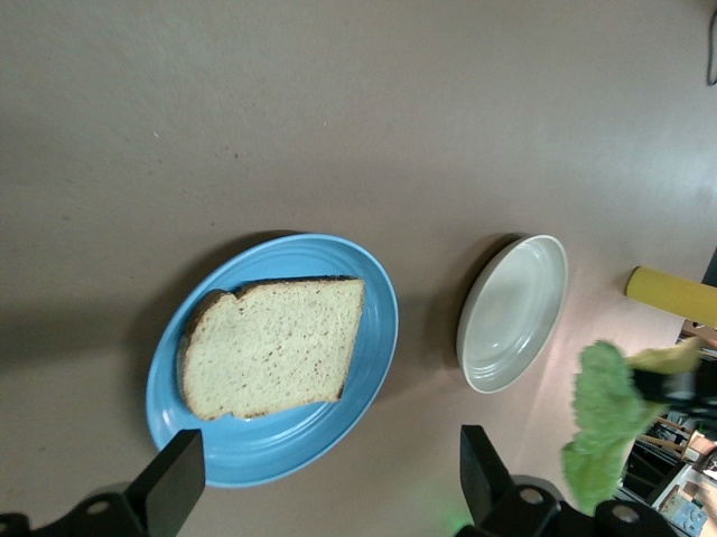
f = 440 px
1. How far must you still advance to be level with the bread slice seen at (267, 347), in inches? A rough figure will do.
~6 in
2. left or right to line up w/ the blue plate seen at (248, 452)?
left
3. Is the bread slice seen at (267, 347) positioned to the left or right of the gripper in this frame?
left
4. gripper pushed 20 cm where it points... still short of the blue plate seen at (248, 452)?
nope
